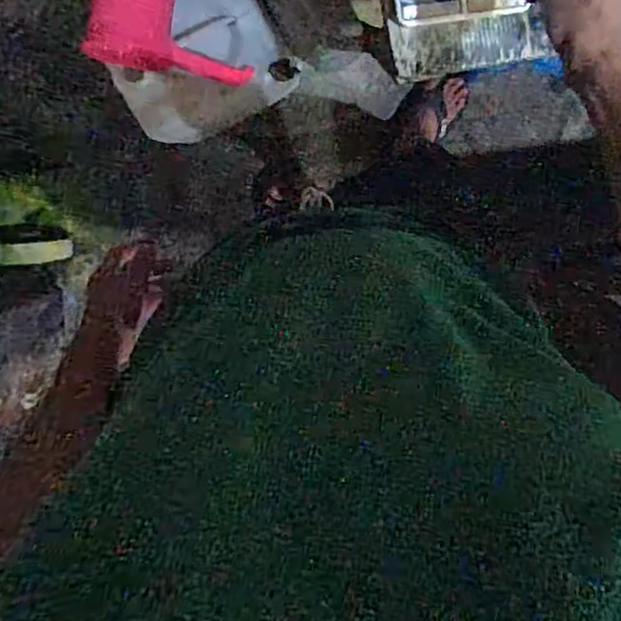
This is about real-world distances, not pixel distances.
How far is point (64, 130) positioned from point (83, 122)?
0.048m

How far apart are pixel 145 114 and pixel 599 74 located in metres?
0.809

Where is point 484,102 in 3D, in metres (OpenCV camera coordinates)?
(0.204, -0.245, 0.673)

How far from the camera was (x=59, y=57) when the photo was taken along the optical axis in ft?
4.685

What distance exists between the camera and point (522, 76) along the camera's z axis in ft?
2.127

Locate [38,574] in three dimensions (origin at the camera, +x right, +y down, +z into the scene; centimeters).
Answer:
(-19.2, 18.4, 55.7)

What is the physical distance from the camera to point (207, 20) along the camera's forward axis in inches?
38.91

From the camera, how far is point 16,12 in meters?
1.346

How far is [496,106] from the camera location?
2.200ft

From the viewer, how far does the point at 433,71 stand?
2.182ft

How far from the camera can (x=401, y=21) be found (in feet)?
2.083

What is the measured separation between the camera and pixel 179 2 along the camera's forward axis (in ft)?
3.178

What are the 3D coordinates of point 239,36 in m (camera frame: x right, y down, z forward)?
(-0.115, -0.463, 1.001)

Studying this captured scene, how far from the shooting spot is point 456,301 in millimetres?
624
